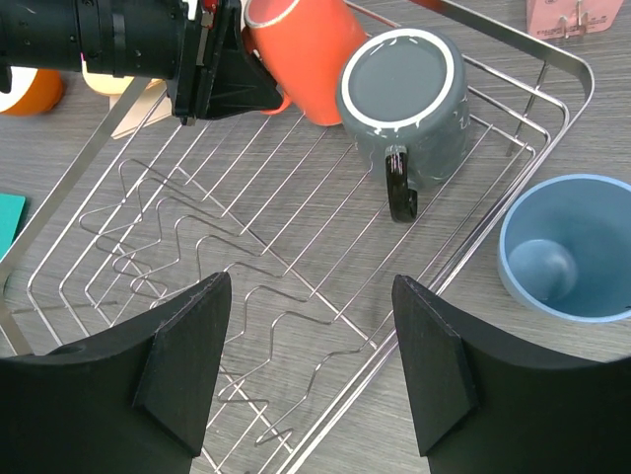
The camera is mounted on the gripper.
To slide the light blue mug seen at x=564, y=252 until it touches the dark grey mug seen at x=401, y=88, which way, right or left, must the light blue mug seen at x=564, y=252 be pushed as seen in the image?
Left.

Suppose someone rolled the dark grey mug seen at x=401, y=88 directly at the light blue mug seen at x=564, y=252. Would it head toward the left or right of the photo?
Right.

